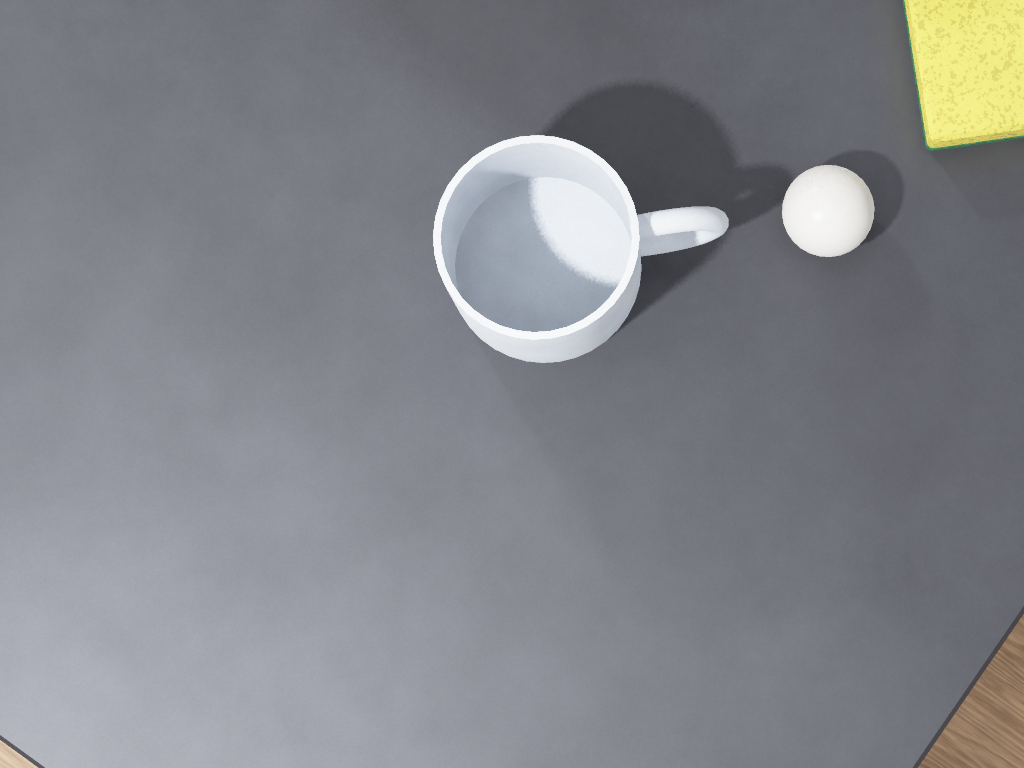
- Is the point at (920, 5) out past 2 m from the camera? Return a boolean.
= False
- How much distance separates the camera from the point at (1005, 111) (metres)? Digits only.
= 1.22
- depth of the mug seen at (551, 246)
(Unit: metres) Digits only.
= 1.25
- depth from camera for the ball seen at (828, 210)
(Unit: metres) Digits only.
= 1.21
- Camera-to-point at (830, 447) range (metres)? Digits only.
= 1.23
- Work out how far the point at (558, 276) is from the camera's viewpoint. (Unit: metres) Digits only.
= 1.24
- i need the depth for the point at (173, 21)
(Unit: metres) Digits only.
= 1.27
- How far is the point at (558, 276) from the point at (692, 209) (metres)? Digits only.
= 0.09
